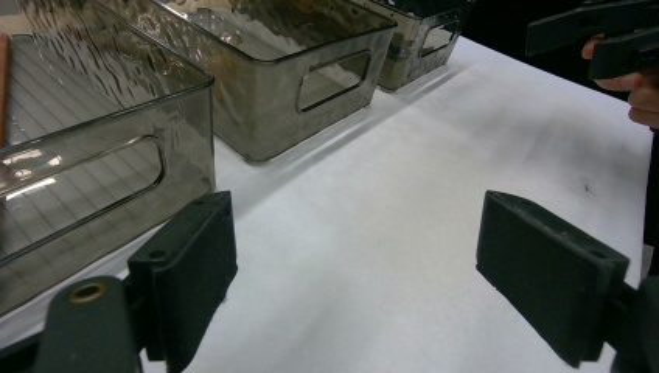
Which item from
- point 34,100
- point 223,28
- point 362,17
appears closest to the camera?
point 34,100

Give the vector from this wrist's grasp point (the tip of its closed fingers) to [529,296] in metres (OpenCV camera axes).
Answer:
(0.039, 0.019, -0.032)

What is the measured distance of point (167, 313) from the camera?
6.4cm

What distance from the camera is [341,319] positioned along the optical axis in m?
0.17

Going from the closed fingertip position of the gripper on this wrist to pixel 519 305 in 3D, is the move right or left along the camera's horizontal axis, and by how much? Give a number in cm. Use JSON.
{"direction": "right", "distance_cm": 3.9}

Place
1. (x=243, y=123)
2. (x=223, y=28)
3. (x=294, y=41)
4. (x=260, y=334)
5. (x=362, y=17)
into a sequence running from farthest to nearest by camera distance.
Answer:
(x=223, y=28) → (x=294, y=41) → (x=362, y=17) → (x=243, y=123) → (x=260, y=334)

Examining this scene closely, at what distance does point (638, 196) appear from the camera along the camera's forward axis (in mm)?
301

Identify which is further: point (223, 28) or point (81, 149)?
point (223, 28)

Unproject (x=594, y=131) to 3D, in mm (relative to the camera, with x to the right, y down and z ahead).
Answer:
(305, -64, 384)

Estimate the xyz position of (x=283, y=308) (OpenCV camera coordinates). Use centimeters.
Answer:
(-2.3, 6.0, 16.6)

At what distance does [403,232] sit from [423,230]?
1.5 cm

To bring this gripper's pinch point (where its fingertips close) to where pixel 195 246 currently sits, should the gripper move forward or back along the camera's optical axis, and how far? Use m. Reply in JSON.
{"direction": "back", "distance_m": 0.041}

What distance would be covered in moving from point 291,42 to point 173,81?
20.4 cm

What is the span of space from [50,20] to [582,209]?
445 mm

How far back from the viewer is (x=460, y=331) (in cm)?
17.5

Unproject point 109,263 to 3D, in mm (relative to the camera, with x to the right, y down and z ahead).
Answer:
(-108, 38, 164)

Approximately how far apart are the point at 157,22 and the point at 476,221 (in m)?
0.26

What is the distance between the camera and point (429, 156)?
0.933 ft

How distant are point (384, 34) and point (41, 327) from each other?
0.895 feet

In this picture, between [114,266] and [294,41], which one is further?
[294,41]

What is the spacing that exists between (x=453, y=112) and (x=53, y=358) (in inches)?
14.14

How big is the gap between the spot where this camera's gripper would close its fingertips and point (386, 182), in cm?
14.0

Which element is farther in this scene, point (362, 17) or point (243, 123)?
point (362, 17)

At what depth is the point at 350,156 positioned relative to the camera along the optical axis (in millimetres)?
264

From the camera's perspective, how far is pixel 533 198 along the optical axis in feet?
0.89

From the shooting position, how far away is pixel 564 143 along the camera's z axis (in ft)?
1.14

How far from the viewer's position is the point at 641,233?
0.859ft
